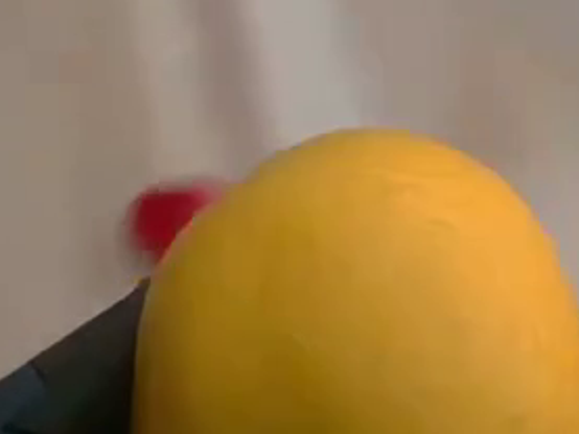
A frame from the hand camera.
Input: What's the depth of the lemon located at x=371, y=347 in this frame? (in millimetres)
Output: Roughly 64 mm from the viewpoint.
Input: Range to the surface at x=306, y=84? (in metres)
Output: About 0.274 m from the camera.
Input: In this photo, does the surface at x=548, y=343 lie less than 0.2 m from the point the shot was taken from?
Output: Yes
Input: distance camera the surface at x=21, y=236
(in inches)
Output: That's 9.7 in.
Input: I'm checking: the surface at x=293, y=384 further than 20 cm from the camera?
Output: No
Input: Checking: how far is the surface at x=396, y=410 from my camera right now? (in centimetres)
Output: The depth is 6.2 cm.
